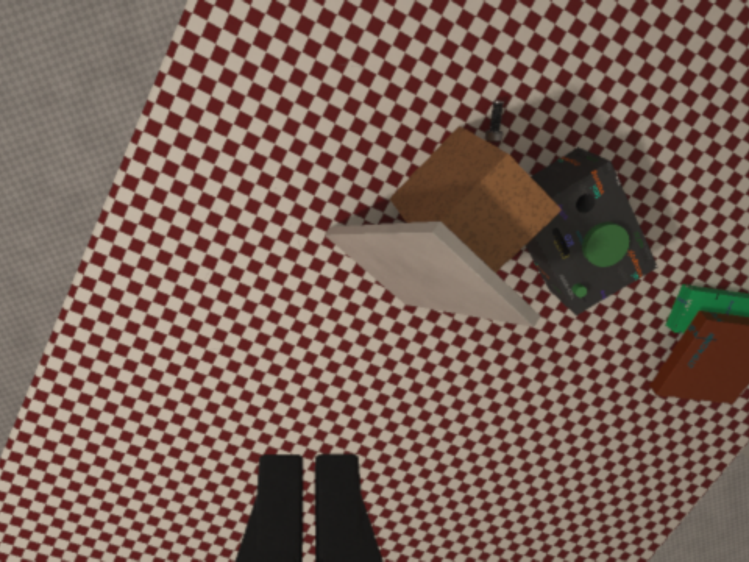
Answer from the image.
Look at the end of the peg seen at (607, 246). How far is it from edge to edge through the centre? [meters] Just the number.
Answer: 0.031
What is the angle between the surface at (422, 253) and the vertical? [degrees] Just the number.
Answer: 25
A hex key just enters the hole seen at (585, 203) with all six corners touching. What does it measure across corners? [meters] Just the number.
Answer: 0.014
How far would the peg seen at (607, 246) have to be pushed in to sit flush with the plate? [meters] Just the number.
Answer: 0.006
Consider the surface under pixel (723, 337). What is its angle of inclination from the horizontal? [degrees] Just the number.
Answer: 13
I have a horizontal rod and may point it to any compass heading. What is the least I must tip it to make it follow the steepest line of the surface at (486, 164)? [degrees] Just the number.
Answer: 89
